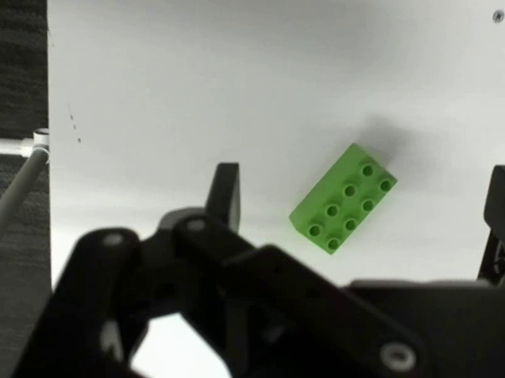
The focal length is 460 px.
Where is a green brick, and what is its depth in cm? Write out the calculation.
Location: (340, 203)
Opposite edges: (308, 238), (376, 160)
Apparent size = sqrt((376 - 308)^2 + (238 - 160)^2) = 103 px
Real size ≈ 6.6 cm
Distance = focal length * real size / apparent size = 460 * 6.6 / 103 = 29.5 cm
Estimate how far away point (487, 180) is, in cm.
32.8
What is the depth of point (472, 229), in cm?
33.9
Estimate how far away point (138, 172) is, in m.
0.277
